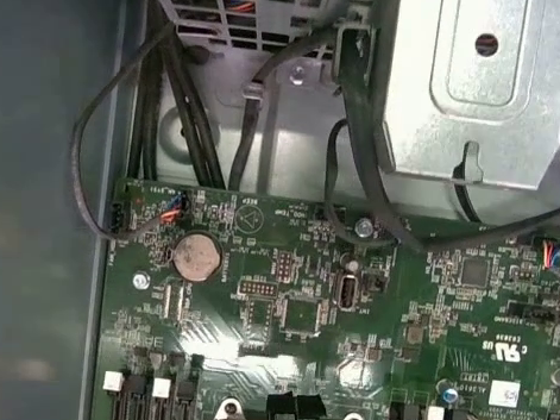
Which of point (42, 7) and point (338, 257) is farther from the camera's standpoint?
point (338, 257)

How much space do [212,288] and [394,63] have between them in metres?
0.13

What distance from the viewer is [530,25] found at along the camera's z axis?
127 mm

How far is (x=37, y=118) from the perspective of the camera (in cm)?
13.8

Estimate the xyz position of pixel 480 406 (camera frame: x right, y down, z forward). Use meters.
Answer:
(0.093, 0.091, 0.213)

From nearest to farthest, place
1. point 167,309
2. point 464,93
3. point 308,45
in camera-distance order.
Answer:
point 464,93 → point 308,45 → point 167,309

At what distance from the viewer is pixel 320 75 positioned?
0.730 feet

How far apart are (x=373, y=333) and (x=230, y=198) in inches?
3.51

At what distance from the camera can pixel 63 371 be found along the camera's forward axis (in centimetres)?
17.9

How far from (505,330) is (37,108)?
0.683ft

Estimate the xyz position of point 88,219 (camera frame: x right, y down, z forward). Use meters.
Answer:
(-0.071, 0.004, 0.171)

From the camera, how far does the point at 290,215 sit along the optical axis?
210mm

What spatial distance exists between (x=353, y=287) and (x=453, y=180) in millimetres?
83

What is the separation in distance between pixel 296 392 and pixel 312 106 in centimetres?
13.2

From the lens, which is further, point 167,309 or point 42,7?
point 167,309

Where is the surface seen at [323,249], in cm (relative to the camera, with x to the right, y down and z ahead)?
(2.0, 1.8, 21.1)

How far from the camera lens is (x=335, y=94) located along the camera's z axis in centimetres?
22.0

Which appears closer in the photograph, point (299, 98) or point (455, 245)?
point (455, 245)

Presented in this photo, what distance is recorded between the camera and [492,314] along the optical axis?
8.39 inches

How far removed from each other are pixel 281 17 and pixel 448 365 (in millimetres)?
165

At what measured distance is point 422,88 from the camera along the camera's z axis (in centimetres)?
12.7

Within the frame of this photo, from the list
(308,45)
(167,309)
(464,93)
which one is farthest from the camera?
(167,309)

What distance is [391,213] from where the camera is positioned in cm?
15.6
